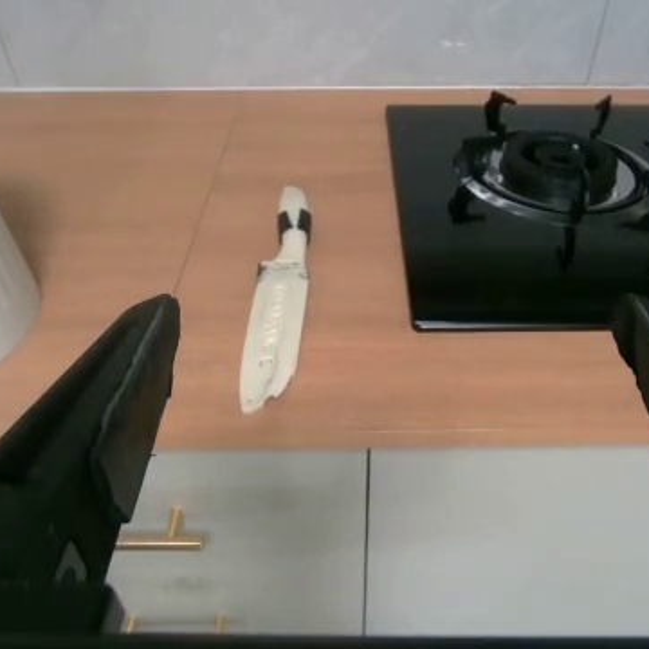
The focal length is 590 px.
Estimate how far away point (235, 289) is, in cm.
45.7
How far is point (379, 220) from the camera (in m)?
0.520
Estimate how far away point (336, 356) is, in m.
0.410
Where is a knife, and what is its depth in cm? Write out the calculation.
Position in the image: (274, 325)
Edge pixels: (254, 297), (304, 305)
Size in pixels = sqrt((304 - 254)^2 + (305 - 297)^2) = 51 px
True size ≈ 3.7 cm
Distance from the camera = focal length * true size / size in pixels = 590 * 3.7 / 51 = 42.8 cm
